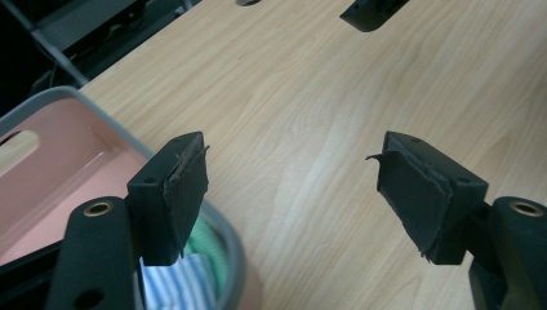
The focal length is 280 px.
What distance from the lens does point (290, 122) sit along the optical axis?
0.29 meters

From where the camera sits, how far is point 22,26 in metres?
1.26

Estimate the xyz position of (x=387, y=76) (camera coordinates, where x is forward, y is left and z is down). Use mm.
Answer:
(300, -123, -84)

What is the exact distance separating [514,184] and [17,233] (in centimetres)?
44.9

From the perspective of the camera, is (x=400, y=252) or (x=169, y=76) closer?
(x=400, y=252)

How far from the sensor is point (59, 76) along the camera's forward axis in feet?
5.22

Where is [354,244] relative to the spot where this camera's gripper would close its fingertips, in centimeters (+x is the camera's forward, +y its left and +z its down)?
(10.1, -5.1, 6.6)

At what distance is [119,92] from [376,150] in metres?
0.34

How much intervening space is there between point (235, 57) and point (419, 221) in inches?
13.51

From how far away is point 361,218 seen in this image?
0.22m

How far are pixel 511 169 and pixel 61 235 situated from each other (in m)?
0.40

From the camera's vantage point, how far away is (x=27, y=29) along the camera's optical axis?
1244 millimetres

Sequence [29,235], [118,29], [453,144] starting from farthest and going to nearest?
[118,29] > [29,235] > [453,144]

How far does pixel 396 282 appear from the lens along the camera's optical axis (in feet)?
0.64

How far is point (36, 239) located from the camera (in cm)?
27.1

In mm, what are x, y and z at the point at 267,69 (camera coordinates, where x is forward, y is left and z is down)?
(348, 7, -107)

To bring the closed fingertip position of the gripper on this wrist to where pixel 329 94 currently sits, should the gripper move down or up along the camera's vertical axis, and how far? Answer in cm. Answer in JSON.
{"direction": "up", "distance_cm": 6.7}

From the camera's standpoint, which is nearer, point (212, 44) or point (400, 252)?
point (400, 252)

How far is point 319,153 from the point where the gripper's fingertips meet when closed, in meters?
0.16

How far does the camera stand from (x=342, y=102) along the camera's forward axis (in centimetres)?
29.3

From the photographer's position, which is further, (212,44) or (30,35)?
(30,35)

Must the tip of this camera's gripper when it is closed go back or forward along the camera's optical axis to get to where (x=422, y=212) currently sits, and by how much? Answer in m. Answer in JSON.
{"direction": "back", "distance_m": 0.030}

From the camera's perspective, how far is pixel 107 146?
0.31 meters

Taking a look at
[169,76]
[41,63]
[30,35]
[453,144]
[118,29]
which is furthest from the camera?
[118,29]

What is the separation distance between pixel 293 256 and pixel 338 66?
8.62 inches

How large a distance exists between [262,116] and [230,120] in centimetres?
3.7

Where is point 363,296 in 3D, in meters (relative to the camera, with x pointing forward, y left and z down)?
(0.193, -0.062, 0.098)
